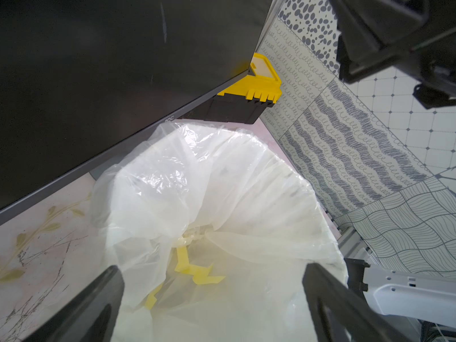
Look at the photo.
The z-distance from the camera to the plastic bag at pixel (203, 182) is 22.7 cm.
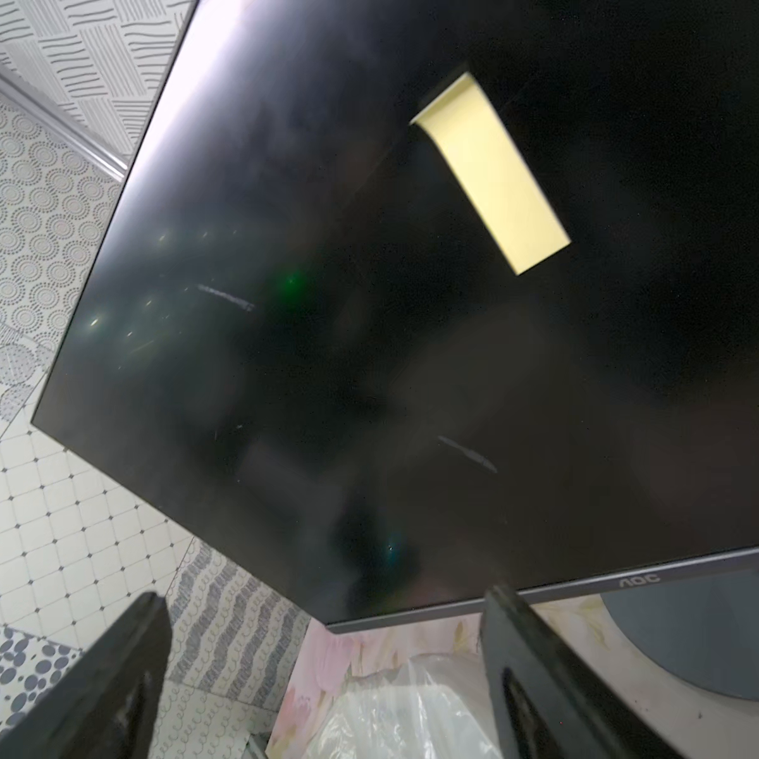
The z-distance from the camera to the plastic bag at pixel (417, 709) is 24.7 cm.
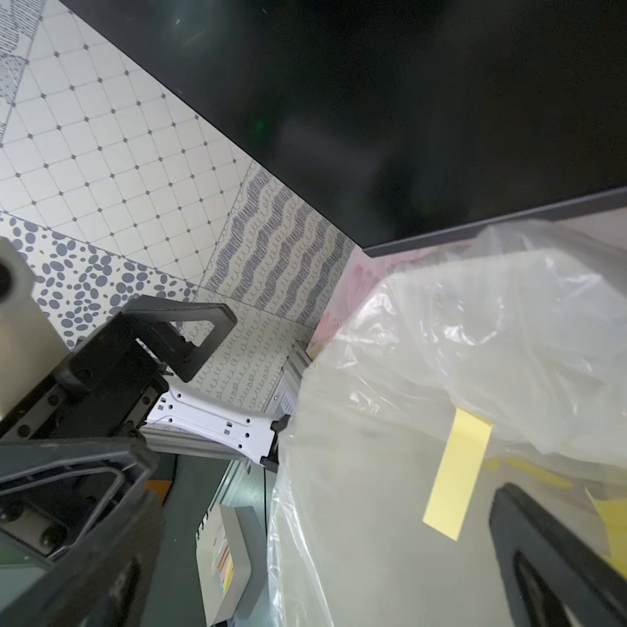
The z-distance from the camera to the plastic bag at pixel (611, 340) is 13.5 cm.
